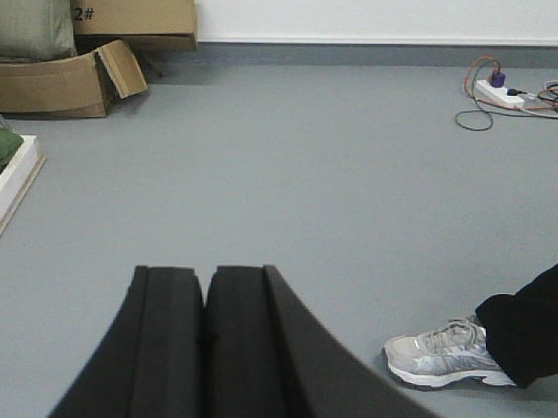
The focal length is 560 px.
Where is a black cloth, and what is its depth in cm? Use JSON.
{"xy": [524, 323], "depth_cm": 103.6}
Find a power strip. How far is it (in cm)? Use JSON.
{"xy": [496, 95], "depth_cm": 220.3}
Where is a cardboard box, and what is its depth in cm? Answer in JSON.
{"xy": [153, 18], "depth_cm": 218.8}
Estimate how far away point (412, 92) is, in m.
2.287
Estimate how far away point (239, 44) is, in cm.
251.0
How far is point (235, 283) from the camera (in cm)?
12.1
